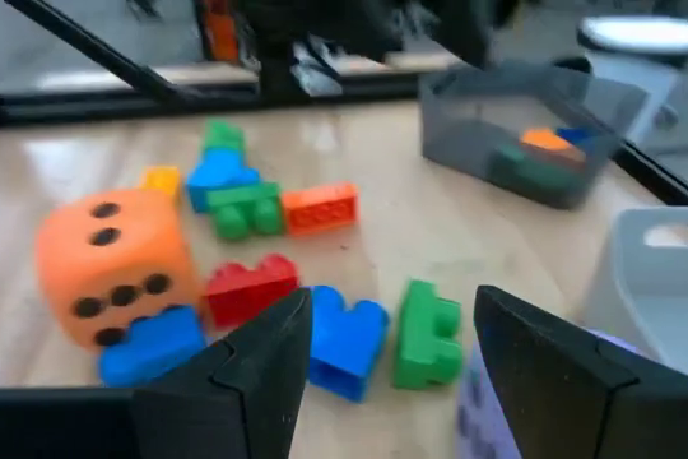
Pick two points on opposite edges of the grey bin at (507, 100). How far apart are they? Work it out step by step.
Physical size ~ 18.2 cm
Edge pixels: (421, 101), (614, 152)
Apparent size = sqrt((614 - 421)**2 + (152 - 101)**2) = 200 px
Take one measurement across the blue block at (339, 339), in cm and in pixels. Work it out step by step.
Physical size ~ 4.9 cm
Edge pixels: (323, 387), (350, 310)
Apparent size = sqrt((350 - 323)**2 + (387 - 310)**2) = 82 px
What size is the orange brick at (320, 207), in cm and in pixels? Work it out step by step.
Physical size ~ 6.5 cm
Edge pixels: (284, 215), (357, 201)
Apparent size = sqrt((357 - 284)**2 + (215 - 201)**2) = 74 px
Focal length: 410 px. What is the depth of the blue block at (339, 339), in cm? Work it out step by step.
Depth = focal length * physical size / apparent size = 410 * 4.9 / 82 = 24.5 cm
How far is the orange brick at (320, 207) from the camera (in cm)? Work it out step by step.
Depth = focal length * physical size / apparent size = 410 * 6.5 / 74 = 36.0 cm
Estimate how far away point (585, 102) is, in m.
0.45
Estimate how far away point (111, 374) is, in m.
0.24
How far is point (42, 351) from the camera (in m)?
0.28
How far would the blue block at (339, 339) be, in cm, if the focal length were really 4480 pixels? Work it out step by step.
Depth = focal length * physical size / apparent size = 4480 * 4.9 / 82 = 267.7 cm
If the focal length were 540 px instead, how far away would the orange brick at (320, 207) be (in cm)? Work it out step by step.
Depth = focal length * physical size / apparent size = 540 * 6.5 / 74 = 47.4 cm
